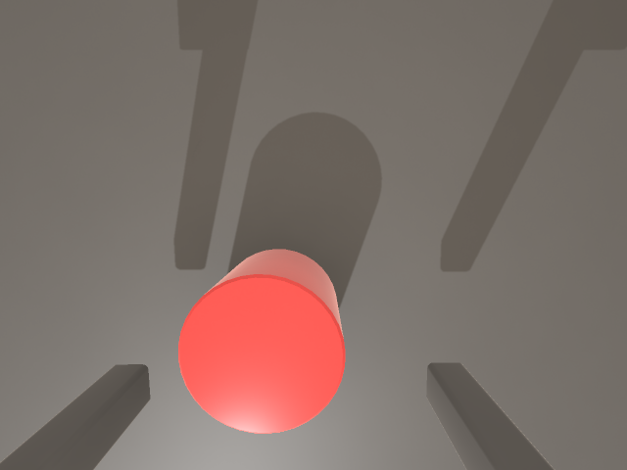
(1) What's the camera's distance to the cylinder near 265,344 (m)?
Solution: It's 0.105 m away.
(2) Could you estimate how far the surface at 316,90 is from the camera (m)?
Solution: The surface at 316,90 sits about 0.144 m away.
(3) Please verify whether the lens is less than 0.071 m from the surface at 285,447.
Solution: no
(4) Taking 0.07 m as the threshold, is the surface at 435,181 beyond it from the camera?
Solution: yes
